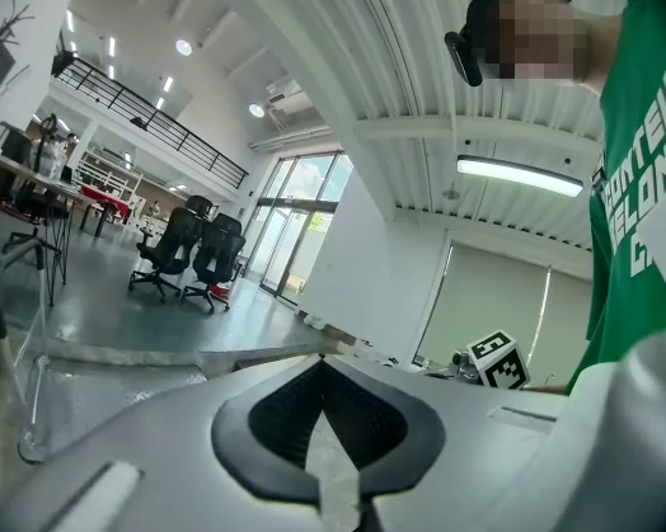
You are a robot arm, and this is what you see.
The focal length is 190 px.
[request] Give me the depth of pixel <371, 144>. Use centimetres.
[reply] 200.2
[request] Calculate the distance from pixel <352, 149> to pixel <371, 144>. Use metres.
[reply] 0.271
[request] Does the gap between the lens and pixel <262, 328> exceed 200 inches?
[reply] No
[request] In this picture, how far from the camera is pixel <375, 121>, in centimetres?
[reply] 161.8
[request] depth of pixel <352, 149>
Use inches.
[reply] 76.4
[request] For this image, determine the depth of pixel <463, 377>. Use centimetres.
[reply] 21.4
